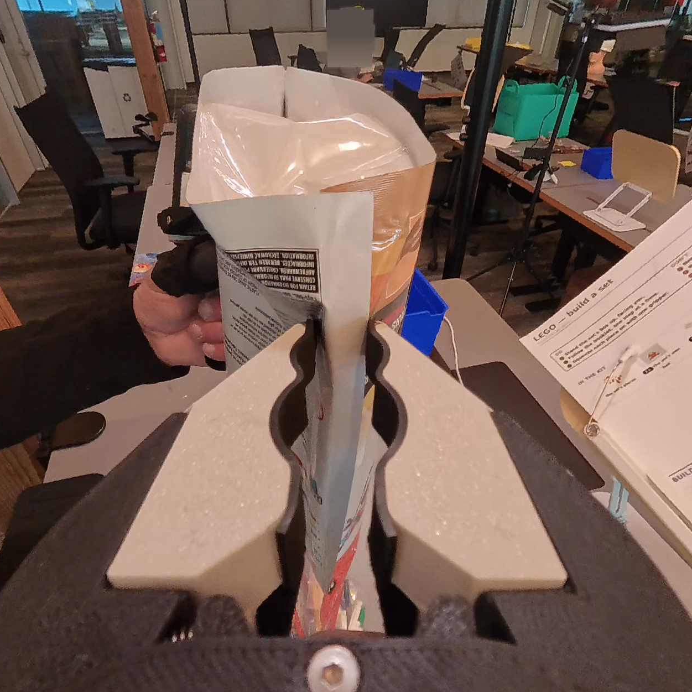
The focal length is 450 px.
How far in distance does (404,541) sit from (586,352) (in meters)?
0.456

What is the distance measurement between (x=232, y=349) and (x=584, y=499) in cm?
14.6

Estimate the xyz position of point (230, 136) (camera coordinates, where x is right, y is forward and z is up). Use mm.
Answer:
(-38, 150, 68)

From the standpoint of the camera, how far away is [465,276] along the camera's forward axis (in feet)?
9.747

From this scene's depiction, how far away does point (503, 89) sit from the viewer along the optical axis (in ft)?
9.863

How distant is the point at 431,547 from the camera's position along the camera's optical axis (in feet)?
0.217

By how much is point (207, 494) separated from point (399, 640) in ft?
0.127

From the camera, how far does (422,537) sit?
0.221ft

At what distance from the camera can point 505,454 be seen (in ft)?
0.274

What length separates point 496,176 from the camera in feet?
9.128

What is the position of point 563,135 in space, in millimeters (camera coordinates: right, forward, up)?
(1459, 3078, 1392)

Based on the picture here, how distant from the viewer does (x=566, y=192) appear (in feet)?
7.527

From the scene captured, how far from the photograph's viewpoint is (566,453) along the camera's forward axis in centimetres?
60.4

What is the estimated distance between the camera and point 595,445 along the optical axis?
0.394 m

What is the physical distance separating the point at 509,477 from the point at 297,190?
0.108 metres

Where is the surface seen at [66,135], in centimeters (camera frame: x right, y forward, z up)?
(-135.5, 219.8, 101.1)

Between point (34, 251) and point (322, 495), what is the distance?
3.827 metres
